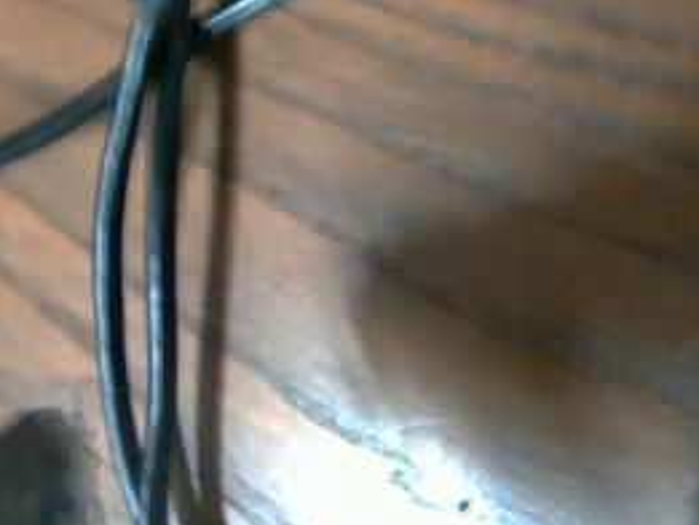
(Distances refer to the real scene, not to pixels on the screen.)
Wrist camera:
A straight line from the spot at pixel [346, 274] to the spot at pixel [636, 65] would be 1.9 inches long.
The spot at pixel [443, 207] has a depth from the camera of 4.7 inches.
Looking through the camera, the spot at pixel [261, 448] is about 5.4 inches away.
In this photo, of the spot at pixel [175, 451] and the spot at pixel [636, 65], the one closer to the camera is the spot at pixel [636, 65].
